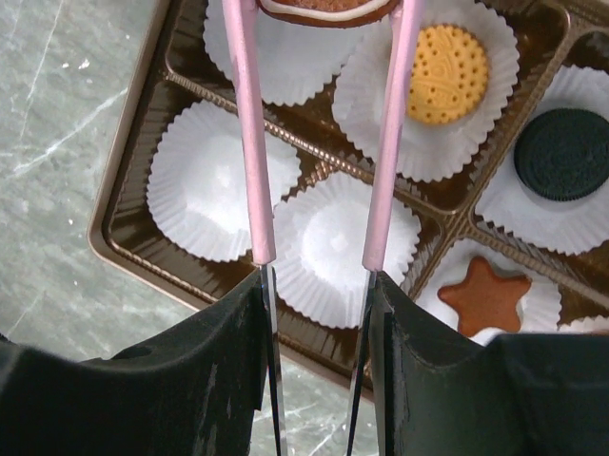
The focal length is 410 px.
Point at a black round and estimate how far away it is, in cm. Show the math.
Position in the image: (565, 149)
Endpoints: (566, 108), (566, 200)
Size in the image = 200 − 108 = 92 px
True size ≈ 4.6 cm
Depth = focal length × true size ÷ size in the image = 410 × 4.6 ÷ 92 = 20.5 cm
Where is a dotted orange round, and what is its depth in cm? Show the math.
Position in the image: (451, 62)
Endpoints: (443, 124), (456, 28)
Size in the image = √((456 − 443)² + (124 − 28)²) = 97 px
True size ≈ 4.5 cm
Depth = focal length × true size ÷ size in the image = 410 × 4.5 ÷ 97 = 19.0 cm
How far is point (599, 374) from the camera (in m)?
0.03
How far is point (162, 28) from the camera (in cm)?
18.2
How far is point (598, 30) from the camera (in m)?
0.16
